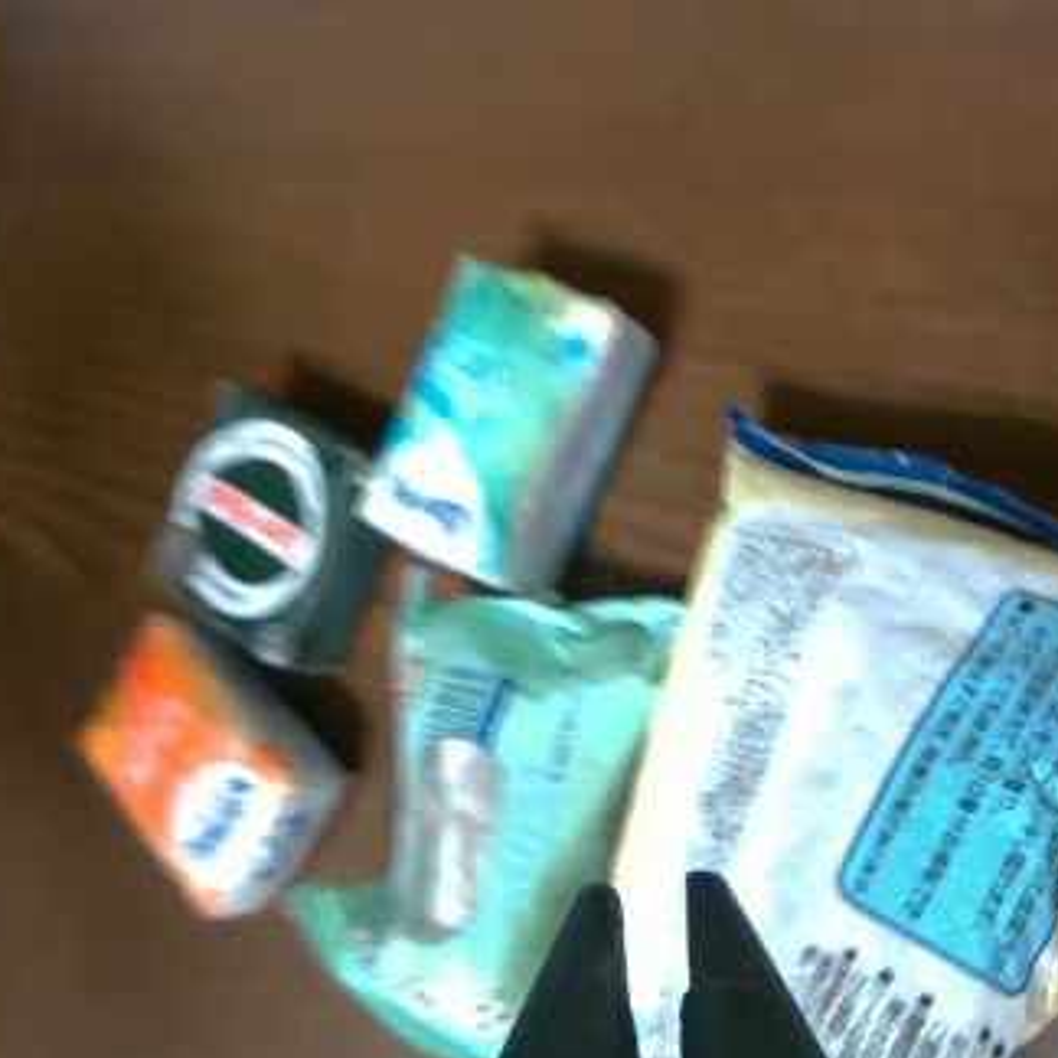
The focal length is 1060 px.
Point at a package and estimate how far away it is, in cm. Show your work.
Pixel: (497, 445)
Endpoints: (449, 565), (566, 289)
Span in the image = √((566 - 449)² + (565 - 289)²) = 300 px
True span ≈ 7.2 cm
Depth = focal length × true span / span in the image = 1060 × 7.2 / 300 = 25.4 cm
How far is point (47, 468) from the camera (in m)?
0.375
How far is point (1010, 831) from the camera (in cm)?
15.6
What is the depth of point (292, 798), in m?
0.278
